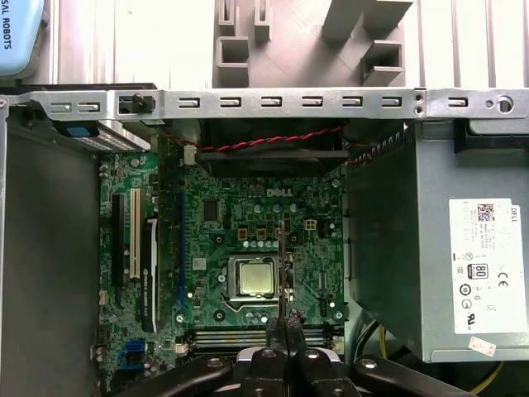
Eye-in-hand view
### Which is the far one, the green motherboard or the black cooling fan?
green motherboard

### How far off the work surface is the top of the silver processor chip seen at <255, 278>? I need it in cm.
1.6

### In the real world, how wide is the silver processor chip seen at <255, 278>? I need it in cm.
3.2

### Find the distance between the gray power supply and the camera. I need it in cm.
19.0

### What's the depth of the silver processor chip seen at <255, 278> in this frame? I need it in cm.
32.2

